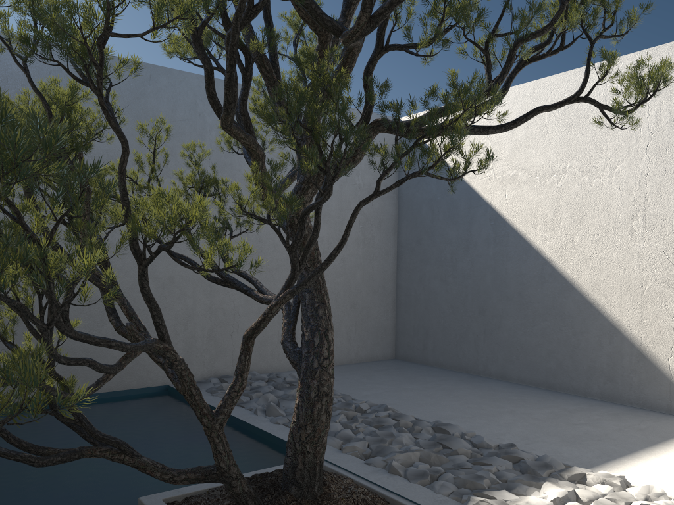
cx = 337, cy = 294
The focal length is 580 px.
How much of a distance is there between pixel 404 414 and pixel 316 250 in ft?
6.42

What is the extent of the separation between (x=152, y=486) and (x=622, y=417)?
129 inches

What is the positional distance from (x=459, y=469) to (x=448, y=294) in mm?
3180

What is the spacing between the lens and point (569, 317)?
4986 mm

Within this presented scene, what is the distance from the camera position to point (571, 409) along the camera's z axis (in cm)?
446

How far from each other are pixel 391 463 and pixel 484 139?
3730mm

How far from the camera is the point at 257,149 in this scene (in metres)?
2.13

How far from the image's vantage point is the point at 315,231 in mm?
1956

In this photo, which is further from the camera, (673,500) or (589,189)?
(589,189)

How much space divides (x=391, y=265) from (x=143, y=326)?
4873 millimetres

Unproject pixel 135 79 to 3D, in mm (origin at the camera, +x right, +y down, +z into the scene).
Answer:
(-1677, -1788, 4841)

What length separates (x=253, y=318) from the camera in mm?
5613

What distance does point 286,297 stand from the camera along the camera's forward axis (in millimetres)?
1979

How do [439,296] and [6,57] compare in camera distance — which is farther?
[439,296]

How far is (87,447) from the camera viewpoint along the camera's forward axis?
2106 mm

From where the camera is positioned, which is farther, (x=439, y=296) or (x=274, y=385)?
(x=439, y=296)

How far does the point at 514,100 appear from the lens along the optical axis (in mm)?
5381

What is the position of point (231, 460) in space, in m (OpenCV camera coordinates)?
(-0.40, 0.63, 2.22)

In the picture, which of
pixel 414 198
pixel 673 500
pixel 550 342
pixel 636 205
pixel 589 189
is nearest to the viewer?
pixel 673 500

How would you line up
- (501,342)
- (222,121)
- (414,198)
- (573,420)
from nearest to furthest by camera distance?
(222,121) < (573,420) < (501,342) < (414,198)

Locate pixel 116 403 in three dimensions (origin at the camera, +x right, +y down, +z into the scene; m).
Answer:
(-1.76, 0.87, 4.64)

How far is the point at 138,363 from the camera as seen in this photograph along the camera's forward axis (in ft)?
16.3

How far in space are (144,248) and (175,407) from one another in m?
3.24
